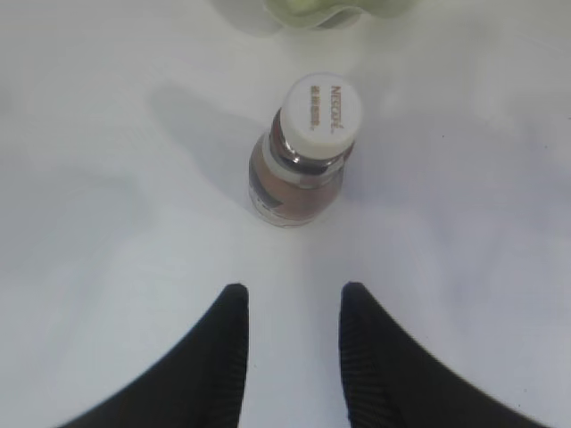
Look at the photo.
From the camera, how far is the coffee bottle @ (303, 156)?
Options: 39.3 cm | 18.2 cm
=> 18.2 cm
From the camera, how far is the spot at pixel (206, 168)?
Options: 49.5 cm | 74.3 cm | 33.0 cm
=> 33.0 cm
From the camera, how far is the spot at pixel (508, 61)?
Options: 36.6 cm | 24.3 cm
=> 36.6 cm
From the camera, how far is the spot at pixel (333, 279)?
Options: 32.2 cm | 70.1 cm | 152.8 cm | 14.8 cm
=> 32.2 cm
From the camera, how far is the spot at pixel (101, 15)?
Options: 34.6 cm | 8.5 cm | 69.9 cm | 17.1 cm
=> 34.6 cm
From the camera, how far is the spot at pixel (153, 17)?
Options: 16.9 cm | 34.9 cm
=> 34.9 cm
